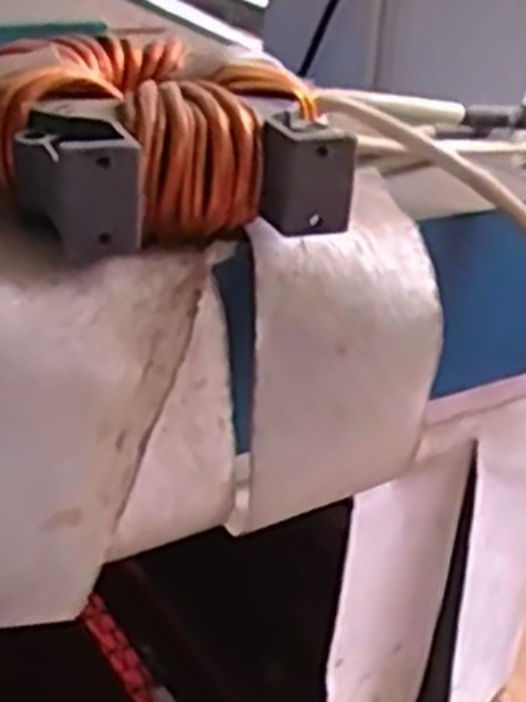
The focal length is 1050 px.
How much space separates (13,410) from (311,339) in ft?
0.355

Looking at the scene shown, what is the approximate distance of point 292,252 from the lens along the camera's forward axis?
0.379 m

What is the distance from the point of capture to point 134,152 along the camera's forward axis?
12.65 inches

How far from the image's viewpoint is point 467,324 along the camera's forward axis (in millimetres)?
458

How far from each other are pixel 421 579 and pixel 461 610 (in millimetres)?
34

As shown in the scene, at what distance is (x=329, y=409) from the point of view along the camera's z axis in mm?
382

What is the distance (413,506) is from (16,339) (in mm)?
237

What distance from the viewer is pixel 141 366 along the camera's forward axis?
1.130ft

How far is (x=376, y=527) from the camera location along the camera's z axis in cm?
49.3

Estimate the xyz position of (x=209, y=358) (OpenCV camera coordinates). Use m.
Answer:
(-0.018, 0.003, 0.364)

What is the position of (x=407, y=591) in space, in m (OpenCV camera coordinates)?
(0.073, 0.121, 0.517)

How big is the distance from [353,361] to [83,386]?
0.100 metres

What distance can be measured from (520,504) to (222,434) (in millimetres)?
226

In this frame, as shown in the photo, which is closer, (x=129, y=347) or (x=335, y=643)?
(x=129, y=347)

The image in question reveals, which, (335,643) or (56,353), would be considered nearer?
(56,353)

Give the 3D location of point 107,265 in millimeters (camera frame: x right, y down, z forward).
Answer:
(-49, -27, 339)

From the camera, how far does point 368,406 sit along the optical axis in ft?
1.266

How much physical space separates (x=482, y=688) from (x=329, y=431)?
26.8cm

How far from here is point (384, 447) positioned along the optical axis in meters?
0.402

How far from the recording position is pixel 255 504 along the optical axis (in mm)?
395
